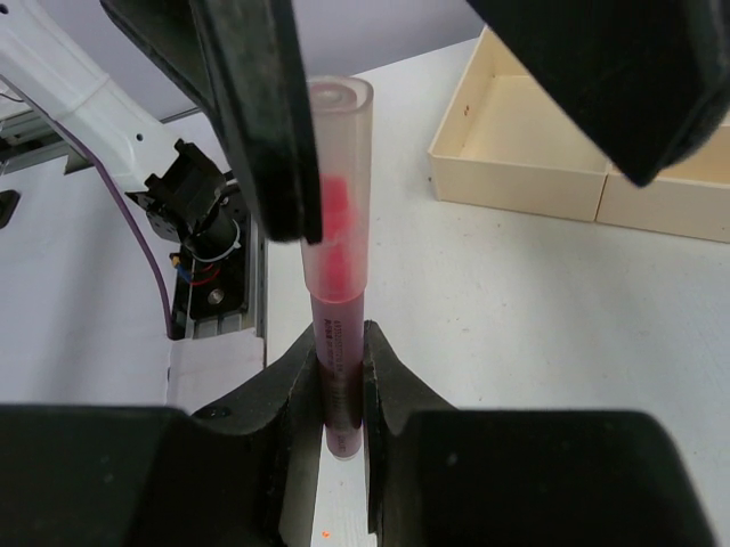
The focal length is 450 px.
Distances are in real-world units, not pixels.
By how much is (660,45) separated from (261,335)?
18.22 inches

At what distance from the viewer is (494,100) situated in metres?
0.56

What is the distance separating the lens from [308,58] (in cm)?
70.0

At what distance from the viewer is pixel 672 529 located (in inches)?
1.16

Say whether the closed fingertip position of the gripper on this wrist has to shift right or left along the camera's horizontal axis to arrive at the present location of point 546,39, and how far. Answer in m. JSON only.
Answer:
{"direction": "right", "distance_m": 0.034}

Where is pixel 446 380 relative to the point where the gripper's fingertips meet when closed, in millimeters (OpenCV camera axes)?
(80, 74, 255)

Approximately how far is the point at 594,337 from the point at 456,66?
1.413ft

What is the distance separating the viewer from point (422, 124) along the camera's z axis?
58.3cm

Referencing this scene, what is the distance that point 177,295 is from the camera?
530mm

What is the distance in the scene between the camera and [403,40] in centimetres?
69.0

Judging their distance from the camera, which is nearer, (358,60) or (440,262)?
(440,262)

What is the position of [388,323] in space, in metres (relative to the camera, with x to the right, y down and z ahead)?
(0.023, 0.043, 0.448)

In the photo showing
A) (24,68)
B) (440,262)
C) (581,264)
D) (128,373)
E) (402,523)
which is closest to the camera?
(402,523)

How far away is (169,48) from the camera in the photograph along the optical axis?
0.07m

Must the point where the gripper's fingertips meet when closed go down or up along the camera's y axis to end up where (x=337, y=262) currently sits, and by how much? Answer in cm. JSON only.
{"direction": "up", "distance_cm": 2.0}

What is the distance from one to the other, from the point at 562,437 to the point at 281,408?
5.3cm

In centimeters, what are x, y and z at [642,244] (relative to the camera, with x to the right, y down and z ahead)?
(26.4, -3.4, 42.1)

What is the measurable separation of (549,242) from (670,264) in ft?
0.35

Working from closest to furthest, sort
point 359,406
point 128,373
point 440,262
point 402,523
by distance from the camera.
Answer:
point 402,523
point 359,406
point 440,262
point 128,373

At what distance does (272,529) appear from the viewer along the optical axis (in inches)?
2.67

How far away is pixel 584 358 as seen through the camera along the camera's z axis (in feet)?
1.25

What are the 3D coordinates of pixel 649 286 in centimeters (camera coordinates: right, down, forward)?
(25.6, 0.6, 39.9)

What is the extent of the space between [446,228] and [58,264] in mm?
553

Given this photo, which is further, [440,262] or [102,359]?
[102,359]

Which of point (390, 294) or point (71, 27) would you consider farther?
point (71, 27)

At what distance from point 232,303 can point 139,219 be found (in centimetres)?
24.3

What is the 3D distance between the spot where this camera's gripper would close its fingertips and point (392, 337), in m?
0.29
